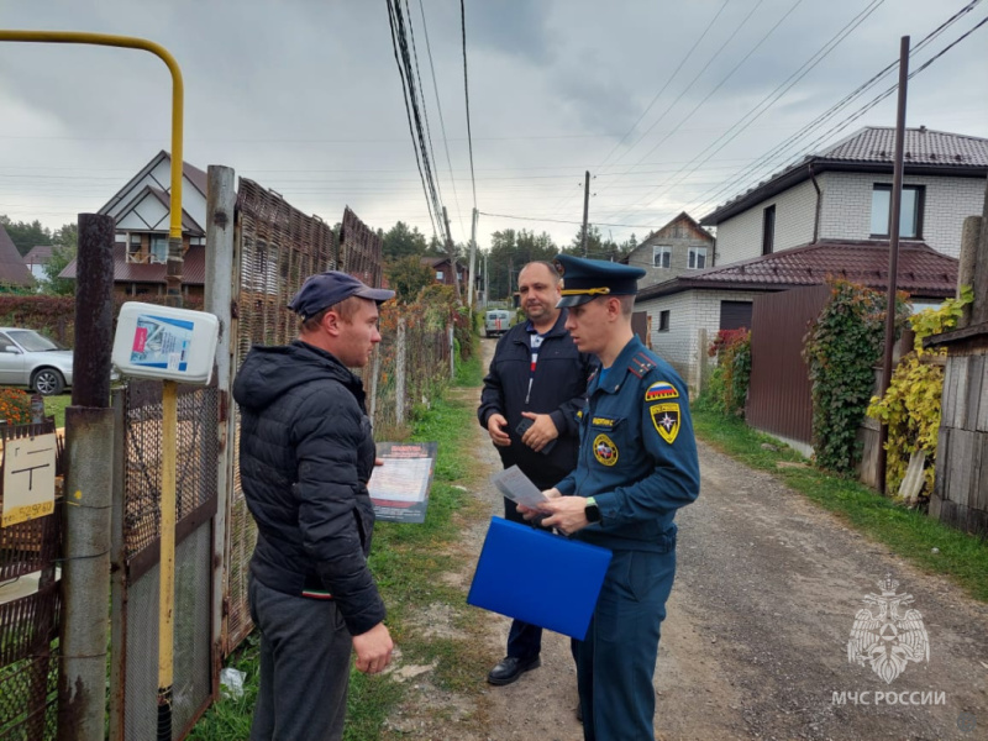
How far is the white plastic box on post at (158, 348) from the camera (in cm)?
198.5
